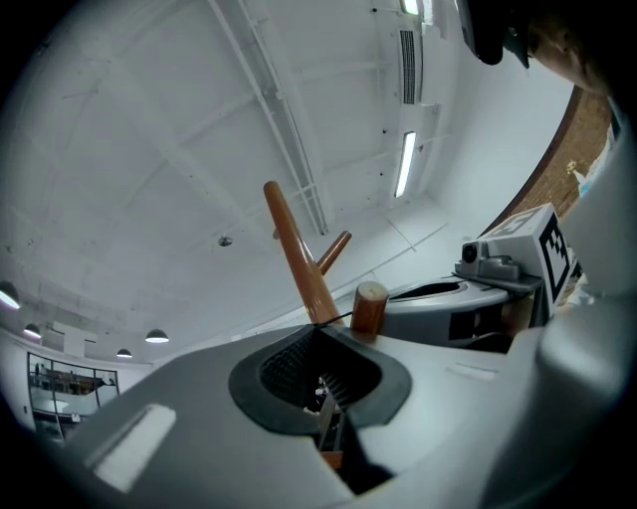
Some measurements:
When the point at <221, 142> and the point at <195, 260> are compared by distance to the camera, the closer is the point at <221, 142>.
Taking depth into account, the point at <430, 167> and the point at <363, 121> are 6.7 ft apart.
The distance from the camera to the point at <334, 233> is 11.2 ft.
The picture puts the point at <263, 316> at a depth of 9.5 ft.
The picture puts the point at <250, 323> at a depth of 9.5 ft.
The point at <363, 121> has a depth from the camera of 5.7 ft.
